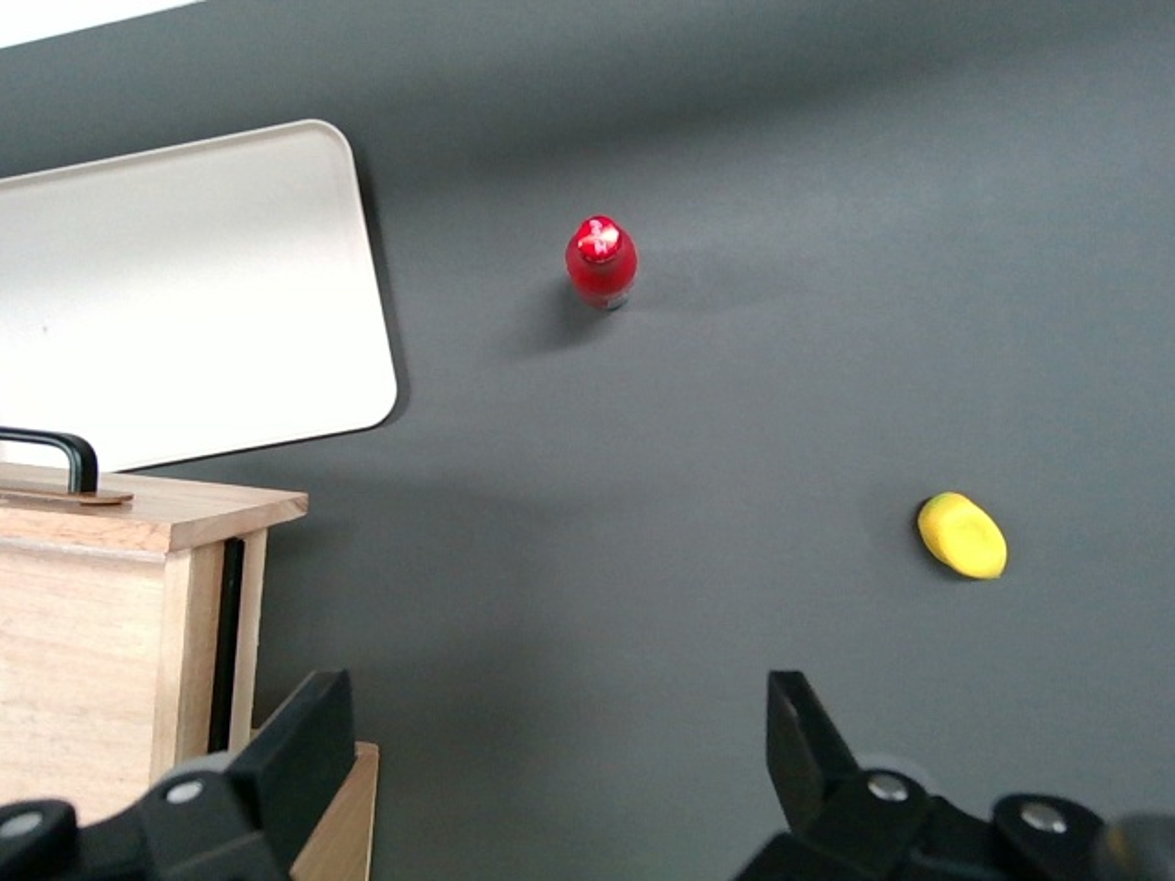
Input: An arrow drawn on the photo from the red bottle seen at x=601, y=252 to the handle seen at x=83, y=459 points which way horizontally, left or right?
Output: left
Input: Suppose a depth sensor's output is colored so far things are bright and near things are dark. Which of the yellow fruit seen at x=957, y=527 or the handle shows up darker?
Output: the handle
Input: If the frame stays fixed, which way must the picture move to put the handle in the centre, left or right?
Output: right
Input: To touch the yellow fruit seen at x=957, y=527, would the camera have to travel farther than the handle is from it?
Output: yes
Input: Suppose an object were set at the exact midpoint of the yellow fruit seen at x=957, y=527 and the red bottle seen at x=601, y=252. Would it show up left of the yellow fruit seen at x=957, y=527 in the image?
Output: yes
